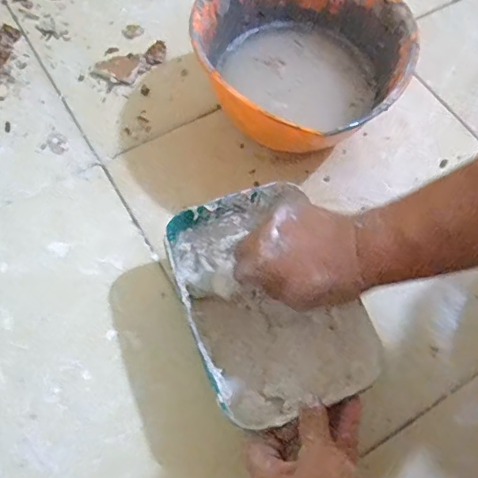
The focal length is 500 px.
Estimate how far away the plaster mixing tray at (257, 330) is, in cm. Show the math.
Edge pixels: (243, 189), (328, 405)
Real span ≈ 20.9 cm
Span in the image = √((328 - 243)² + (405 - 189)²) = 232 px
Distance from the camera = focal length · real span / span in the image = 500 · 20.9 / 232 = 45.0 cm
